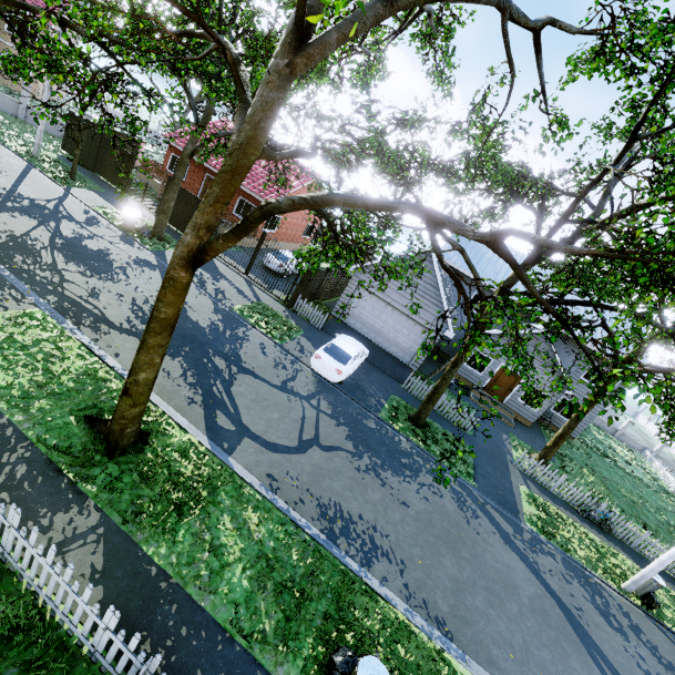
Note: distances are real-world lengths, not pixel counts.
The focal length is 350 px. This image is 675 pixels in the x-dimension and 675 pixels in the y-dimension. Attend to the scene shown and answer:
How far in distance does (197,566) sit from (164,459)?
2.56 meters

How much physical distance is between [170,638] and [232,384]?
7167mm

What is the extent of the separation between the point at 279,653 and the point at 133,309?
1111cm

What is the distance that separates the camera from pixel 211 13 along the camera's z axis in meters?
9.37

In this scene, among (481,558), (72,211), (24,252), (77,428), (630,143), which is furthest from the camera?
(72,211)

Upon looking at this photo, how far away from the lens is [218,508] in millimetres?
7859

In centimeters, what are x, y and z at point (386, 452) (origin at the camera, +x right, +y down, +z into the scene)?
(178, 425, 1316)

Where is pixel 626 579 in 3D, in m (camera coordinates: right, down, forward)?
(11.28, 9.44, 14.18)

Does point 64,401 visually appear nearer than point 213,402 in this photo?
Yes

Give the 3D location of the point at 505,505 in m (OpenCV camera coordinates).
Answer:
(6.69, 6.70, 14.32)

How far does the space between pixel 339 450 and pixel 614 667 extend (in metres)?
9.41

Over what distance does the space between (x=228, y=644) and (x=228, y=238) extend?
22.0ft

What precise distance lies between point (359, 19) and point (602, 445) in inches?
1392

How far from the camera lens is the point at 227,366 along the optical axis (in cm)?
1263

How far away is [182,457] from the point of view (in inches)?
335

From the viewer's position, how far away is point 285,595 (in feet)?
23.0

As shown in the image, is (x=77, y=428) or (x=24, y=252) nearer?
(x=77, y=428)

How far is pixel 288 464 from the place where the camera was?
10.1 meters

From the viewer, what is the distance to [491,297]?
42.8 ft

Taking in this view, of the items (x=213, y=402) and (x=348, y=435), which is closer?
(x=213, y=402)

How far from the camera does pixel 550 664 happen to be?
8.99 meters

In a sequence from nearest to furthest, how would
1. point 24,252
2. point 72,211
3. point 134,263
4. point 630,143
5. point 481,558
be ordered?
point 630,143, point 481,558, point 24,252, point 134,263, point 72,211

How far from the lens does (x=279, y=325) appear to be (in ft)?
58.2
